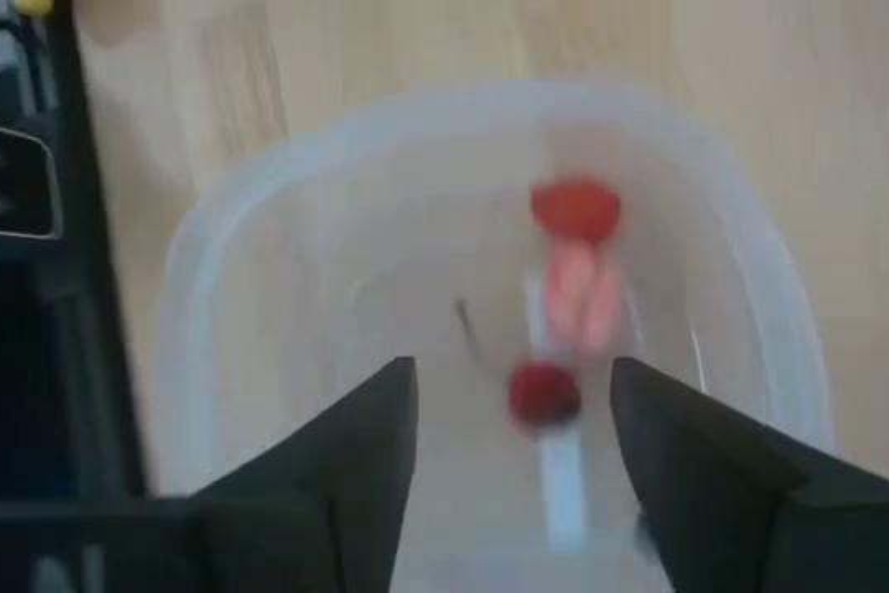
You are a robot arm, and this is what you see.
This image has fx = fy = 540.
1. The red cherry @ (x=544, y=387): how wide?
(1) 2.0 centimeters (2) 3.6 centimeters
(1) 2.0 centimeters
